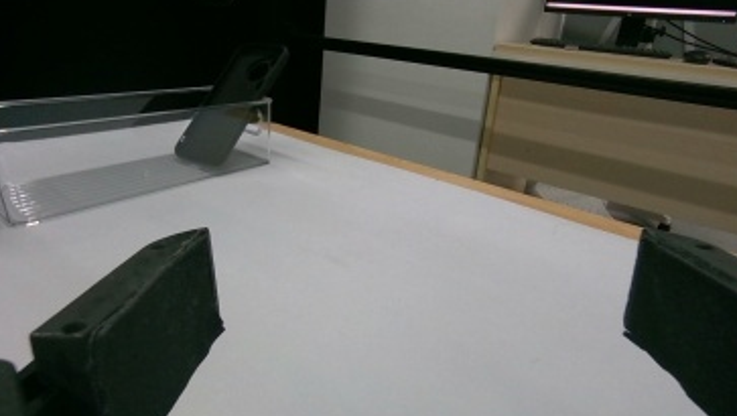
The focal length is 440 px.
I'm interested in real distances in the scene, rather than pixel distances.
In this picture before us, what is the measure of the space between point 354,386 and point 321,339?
0.038 m

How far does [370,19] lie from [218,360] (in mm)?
1638

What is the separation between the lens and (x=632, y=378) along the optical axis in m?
0.228

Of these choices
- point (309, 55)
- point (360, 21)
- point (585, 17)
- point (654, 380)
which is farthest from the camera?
point (585, 17)

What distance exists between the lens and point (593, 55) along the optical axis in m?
1.280

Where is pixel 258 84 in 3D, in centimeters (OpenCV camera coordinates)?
(-12.2, -13.8, 49.9)

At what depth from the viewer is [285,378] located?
0.699 feet

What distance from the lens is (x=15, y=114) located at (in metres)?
0.386

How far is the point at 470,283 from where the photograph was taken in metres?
0.305

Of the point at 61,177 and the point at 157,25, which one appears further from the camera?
the point at 157,25

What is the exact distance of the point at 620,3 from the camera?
5.011ft

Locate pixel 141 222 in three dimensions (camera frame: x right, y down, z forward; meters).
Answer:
(-0.182, 0.012, 0.357)

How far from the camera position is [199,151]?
1.440ft

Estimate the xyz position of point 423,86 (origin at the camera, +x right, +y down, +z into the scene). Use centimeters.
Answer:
(20.1, -44.3, 161.3)

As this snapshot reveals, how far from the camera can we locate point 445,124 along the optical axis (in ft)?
5.257

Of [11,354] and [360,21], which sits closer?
[11,354]

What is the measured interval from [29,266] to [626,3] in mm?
1824

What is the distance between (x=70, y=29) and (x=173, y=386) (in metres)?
1.241

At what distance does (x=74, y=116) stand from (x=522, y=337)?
1.404 feet

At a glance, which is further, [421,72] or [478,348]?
[421,72]

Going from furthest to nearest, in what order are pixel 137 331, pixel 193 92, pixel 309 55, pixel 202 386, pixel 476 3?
1. pixel 309 55
2. pixel 476 3
3. pixel 193 92
4. pixel 202 386
5. pixel 137 331

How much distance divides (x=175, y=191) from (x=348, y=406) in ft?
0.987

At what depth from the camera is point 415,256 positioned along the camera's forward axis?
0.337 m
